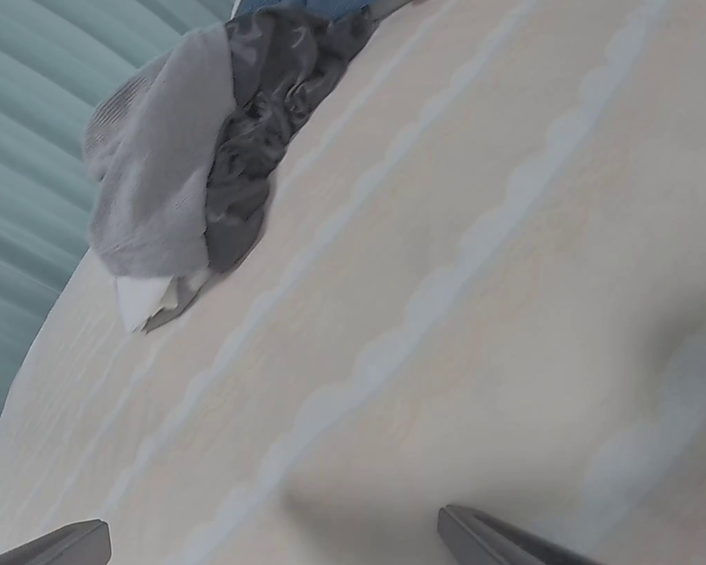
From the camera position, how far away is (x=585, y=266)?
0.329 feet

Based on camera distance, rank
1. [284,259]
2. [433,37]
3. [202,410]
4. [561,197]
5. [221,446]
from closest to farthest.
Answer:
[561,197] < [221,446] < [202,410] < [284,259] < [433,37]

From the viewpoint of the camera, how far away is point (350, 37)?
0.974 feet

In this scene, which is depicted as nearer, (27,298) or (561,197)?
(561,197)

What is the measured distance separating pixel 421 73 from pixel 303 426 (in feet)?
0.690

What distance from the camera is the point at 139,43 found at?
3.497 ft

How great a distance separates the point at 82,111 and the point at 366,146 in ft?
4.689

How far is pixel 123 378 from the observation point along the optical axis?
0.819 feet

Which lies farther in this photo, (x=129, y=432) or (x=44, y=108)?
(x=44, y=108)

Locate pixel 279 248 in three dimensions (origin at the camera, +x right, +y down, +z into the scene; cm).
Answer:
(-4.0, -2.0, 20.2)

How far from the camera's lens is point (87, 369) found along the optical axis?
0.331 m

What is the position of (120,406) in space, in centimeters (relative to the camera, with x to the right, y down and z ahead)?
(-17.6, 9.2, 22.7)

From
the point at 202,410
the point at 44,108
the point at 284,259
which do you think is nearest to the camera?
the point at 202,410

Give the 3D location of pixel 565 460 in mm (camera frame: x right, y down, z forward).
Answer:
(53, 40, 77)

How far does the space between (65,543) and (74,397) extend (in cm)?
37.8

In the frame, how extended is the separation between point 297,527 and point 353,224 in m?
0.130

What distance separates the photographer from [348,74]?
285 mm

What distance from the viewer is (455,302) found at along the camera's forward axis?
119mm

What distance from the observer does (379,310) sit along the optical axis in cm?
13.6

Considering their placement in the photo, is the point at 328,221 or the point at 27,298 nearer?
the point at 328,221

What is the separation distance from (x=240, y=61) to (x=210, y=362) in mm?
224

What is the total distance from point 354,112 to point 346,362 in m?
0.178

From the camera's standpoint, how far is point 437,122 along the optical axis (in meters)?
0.178
